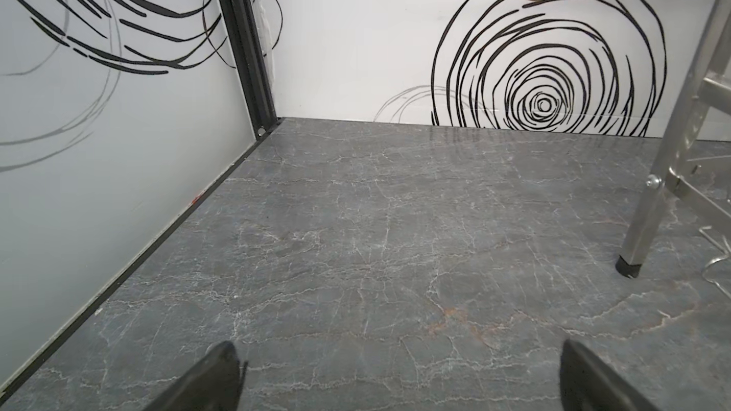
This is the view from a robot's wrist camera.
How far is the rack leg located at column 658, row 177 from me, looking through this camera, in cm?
About 23.6 centimetres from the camera.
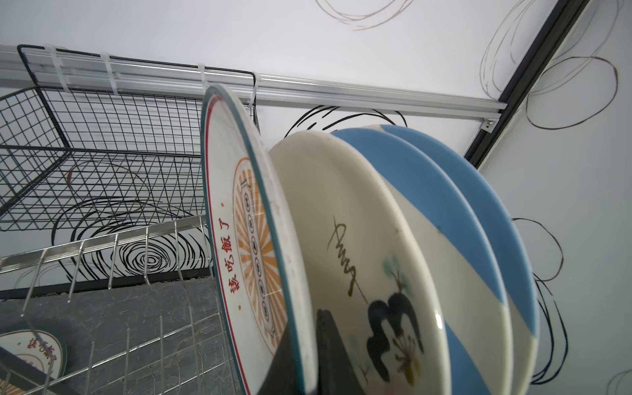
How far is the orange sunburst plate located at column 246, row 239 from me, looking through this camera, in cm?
About 16.1 centimetres from the camera.
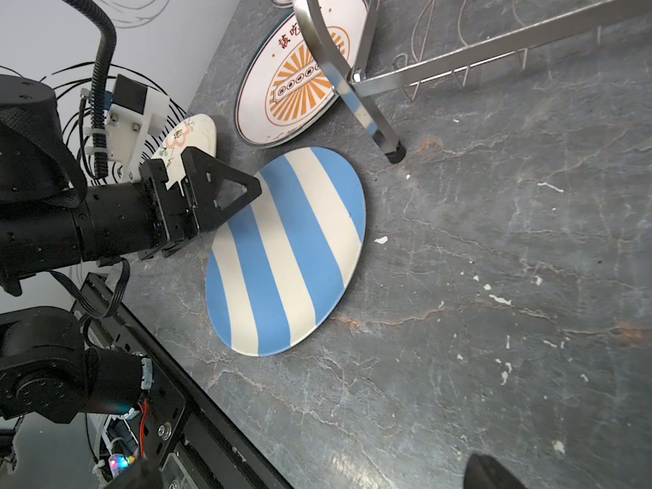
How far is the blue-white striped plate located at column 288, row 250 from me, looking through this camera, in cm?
About 34.8 centimetres from the camera.
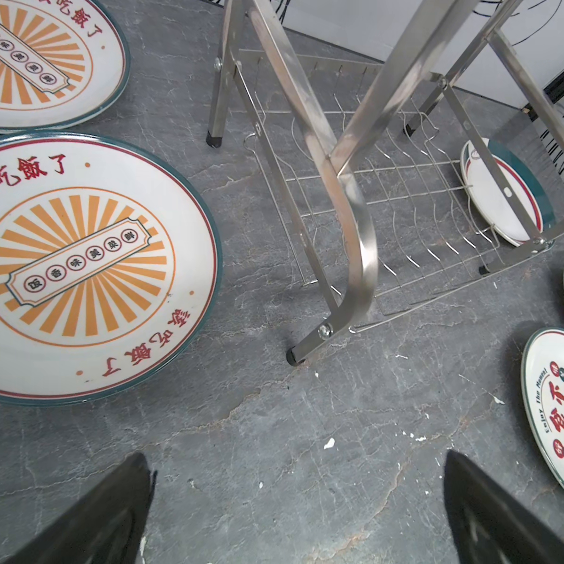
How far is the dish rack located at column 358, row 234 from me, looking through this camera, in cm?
About 16.5 centimetres from the camera.
